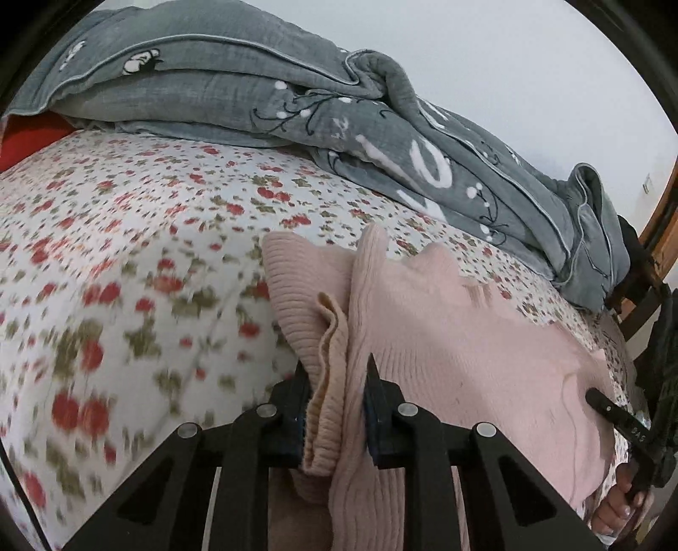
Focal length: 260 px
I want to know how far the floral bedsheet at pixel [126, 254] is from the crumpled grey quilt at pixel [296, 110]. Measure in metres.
Around 0.308 metres
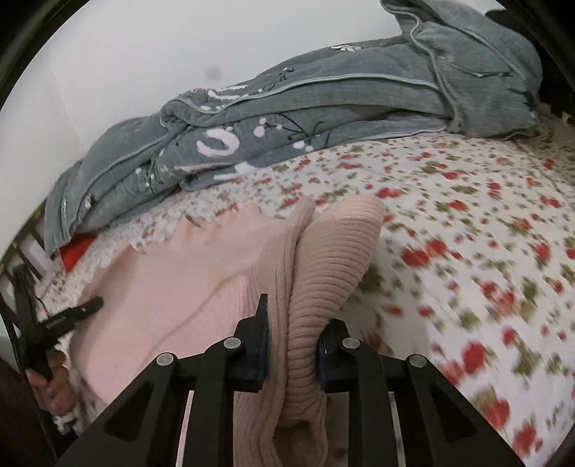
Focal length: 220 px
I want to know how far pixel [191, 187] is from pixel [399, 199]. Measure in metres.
Around 0.450 metres
